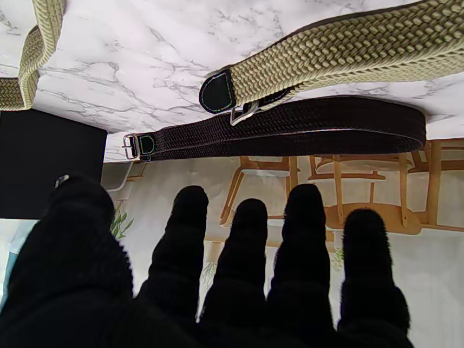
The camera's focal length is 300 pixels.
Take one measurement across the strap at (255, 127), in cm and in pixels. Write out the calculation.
Actual size: about 34.4 cm
Edge pixels: (156, 131), (425, 122)
Size in pixels = sqrt((425 - 156)^2 + (131 - 122)^2) = 269 px
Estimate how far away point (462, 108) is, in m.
0.295
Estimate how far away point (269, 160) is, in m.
0.726
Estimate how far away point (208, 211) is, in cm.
75.4
